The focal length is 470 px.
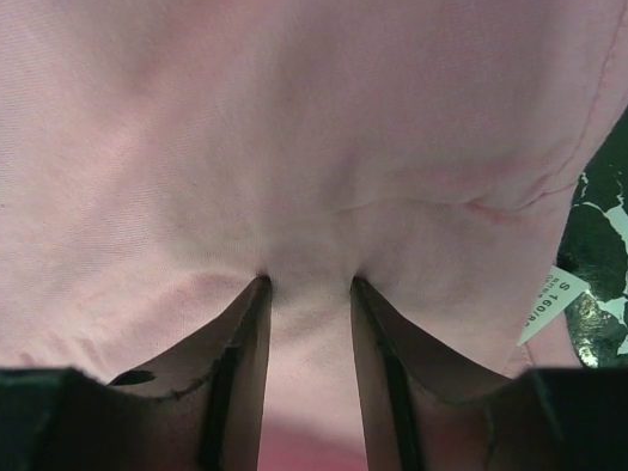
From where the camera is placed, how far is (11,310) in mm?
155

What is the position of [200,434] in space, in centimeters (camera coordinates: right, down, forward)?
(-1.4, 2.5, 5.9)

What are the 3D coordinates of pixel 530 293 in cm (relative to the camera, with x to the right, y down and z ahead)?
(6.6, 1.8, 14.3)

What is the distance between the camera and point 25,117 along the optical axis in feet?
0.389

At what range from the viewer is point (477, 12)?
0.331 feet

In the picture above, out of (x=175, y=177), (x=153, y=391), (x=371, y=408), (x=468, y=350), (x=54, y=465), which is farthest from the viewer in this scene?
(x=468, y=350)

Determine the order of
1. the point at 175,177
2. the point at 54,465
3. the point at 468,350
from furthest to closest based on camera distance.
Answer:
the point at 468,350, the point at 175,177, the point at 54,465

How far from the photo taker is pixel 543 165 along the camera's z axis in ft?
0.392

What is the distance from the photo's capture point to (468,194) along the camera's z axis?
0.412 feet

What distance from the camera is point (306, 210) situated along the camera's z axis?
130mm

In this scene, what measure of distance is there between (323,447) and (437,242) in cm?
10.8

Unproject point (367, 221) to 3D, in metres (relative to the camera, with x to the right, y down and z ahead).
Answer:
(0.015, -0.004, 0.133)

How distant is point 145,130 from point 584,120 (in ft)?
0.362

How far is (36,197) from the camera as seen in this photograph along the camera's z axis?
13.2 cm

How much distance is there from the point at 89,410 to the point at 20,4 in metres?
0.105

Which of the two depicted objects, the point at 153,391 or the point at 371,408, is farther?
the point at 371,408

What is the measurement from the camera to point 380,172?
4.86 inches

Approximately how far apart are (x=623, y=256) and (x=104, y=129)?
148 mm

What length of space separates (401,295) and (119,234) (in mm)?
86

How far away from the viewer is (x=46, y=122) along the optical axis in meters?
0.119

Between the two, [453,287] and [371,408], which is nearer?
[371,408]

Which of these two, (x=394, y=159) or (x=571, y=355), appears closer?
(x=394, y=159)

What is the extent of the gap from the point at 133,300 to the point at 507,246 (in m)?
0.118
